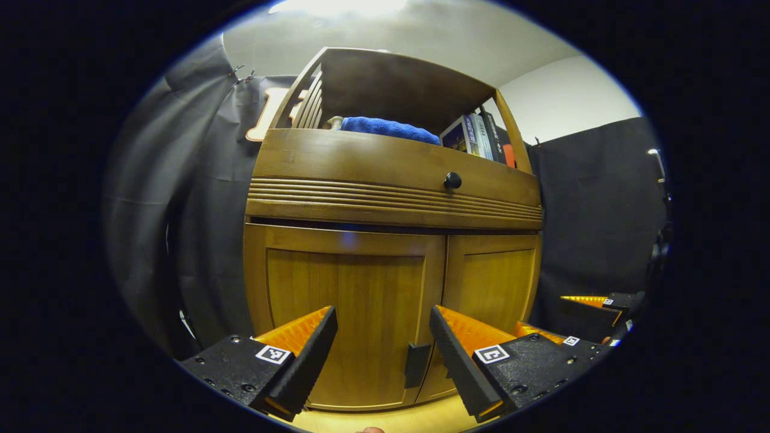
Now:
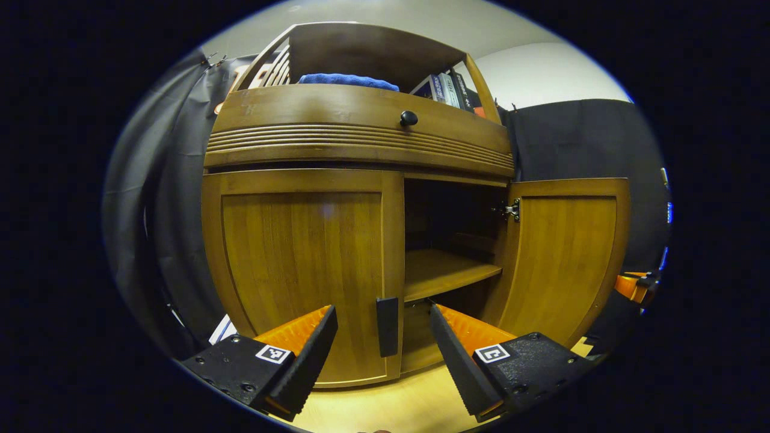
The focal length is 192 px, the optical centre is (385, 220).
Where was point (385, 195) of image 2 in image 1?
[427, 258]
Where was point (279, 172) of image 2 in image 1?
[328, 232]
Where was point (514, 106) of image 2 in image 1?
[537, 139]
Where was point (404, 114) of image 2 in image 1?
[449, 176]
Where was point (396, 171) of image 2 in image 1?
[438, 235]
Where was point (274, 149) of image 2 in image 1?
[323, 208]
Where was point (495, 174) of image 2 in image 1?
[526, 229]
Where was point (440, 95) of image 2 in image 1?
[473, 140]
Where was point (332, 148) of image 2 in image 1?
[381, 212]
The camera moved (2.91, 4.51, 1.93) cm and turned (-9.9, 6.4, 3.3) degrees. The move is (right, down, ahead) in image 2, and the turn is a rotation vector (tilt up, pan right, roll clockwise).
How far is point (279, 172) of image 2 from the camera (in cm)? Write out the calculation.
Same point in image 1: (328, 232)
Lens distortion: too large to triangulate
Depth by eye ~ 18.6 cm
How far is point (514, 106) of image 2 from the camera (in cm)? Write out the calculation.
Same point in image 1: (537, 139)
Lens distortion: too large to triangulate
Depth by eye ~ 90.0 cm
